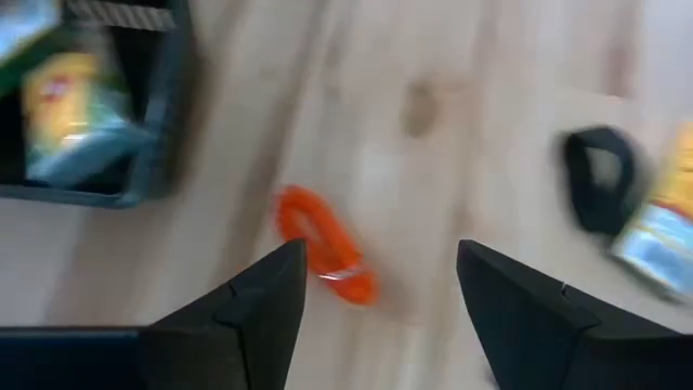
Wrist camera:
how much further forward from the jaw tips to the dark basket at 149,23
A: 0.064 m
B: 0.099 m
B
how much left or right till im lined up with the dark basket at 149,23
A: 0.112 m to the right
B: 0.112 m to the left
B
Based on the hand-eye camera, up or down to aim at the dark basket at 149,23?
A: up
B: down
A
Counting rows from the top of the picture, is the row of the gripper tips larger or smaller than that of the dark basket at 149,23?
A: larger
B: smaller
A
